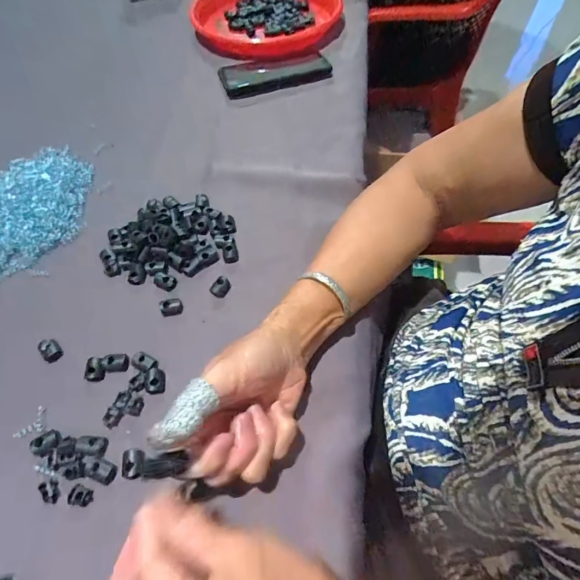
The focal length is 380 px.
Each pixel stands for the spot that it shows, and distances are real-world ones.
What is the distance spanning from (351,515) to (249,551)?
0.10 meters

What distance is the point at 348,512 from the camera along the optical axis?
271mm

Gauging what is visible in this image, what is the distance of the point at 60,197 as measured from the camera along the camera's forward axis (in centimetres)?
43.2

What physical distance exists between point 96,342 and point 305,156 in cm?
42.8

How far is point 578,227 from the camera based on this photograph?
0.23 metres

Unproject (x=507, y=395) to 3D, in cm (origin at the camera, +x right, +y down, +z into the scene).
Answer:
(13.4, 6.5, 23.5)

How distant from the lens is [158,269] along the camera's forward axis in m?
0.39

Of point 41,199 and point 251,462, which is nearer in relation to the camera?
point 251,462

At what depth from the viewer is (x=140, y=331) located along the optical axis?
24.10 inches

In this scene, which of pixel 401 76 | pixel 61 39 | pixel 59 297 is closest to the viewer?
pixel 59 297

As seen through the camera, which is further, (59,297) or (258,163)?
(59,297)

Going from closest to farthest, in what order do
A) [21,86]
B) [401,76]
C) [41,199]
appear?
[41,199] < [401,76] < [21,86]

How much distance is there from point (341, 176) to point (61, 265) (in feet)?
1.36

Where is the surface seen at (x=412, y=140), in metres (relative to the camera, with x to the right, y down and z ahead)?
(0.367, -0.447, 1.134)

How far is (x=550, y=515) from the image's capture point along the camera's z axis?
19.3cm

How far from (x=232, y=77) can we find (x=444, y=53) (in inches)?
24.07

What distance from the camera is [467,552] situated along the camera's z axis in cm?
26.8

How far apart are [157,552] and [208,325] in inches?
17.73

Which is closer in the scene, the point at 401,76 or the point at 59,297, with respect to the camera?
the point at 59,297

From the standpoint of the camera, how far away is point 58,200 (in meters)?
0.43

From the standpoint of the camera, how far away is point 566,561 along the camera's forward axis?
7.35 inches

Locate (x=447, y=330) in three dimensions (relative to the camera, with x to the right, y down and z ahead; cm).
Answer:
(13.6, 3.5, 32.8)
